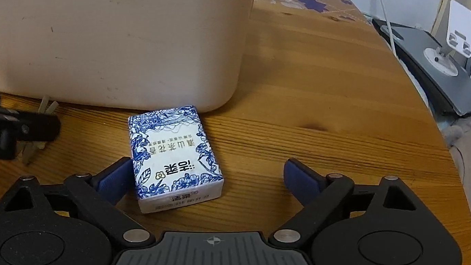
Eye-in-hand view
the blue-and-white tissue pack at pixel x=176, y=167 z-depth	130 millimeters
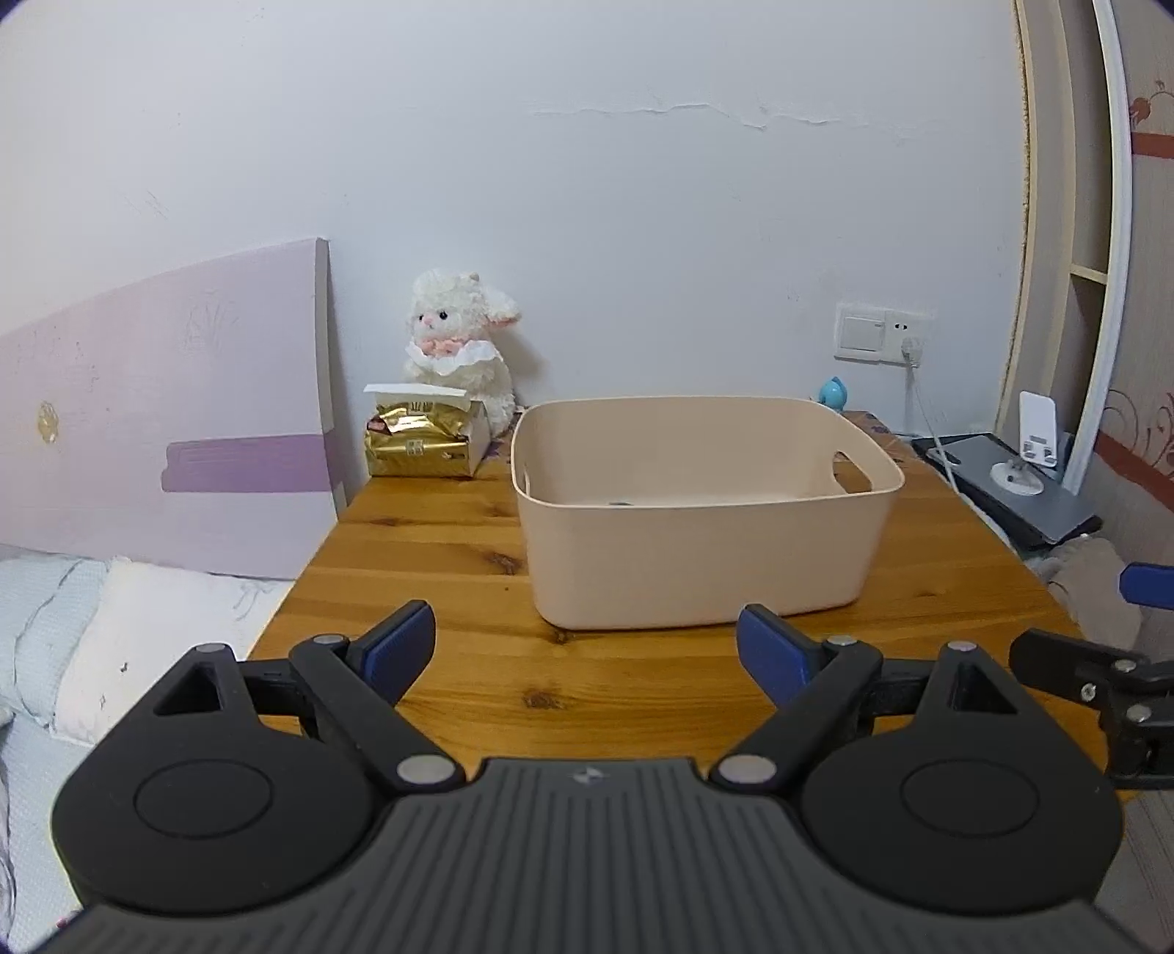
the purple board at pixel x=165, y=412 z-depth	733 millimeters
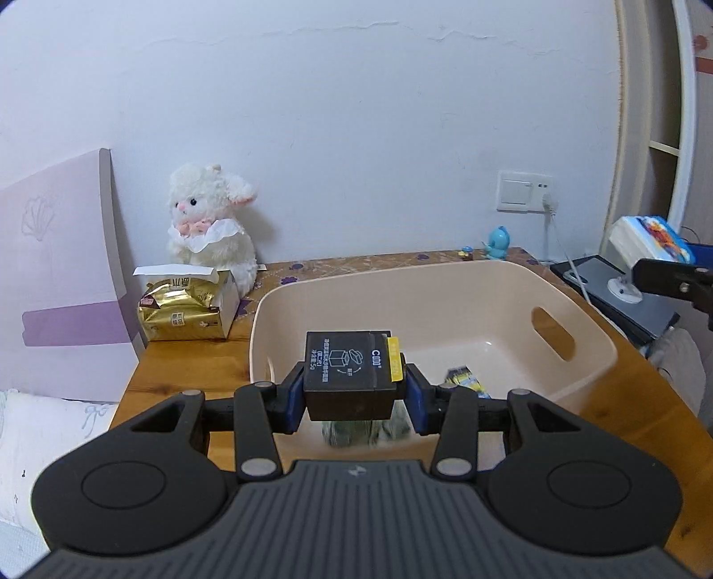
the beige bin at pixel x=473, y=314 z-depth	398 millimeters
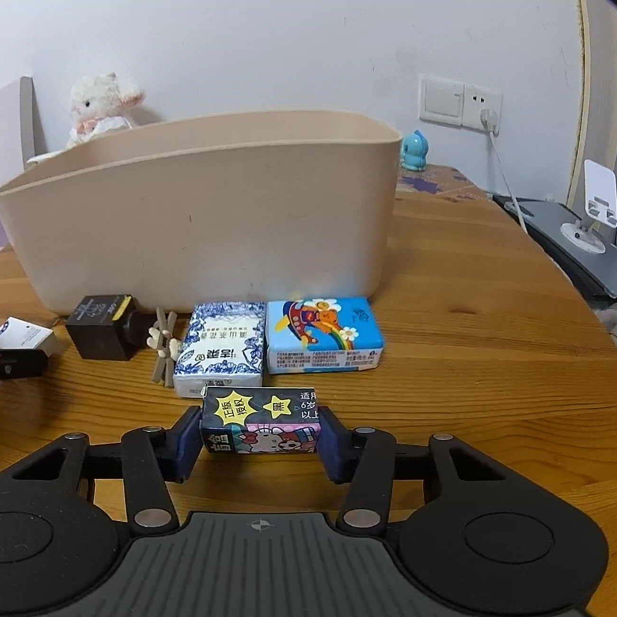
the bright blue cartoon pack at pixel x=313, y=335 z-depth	195 millimeters
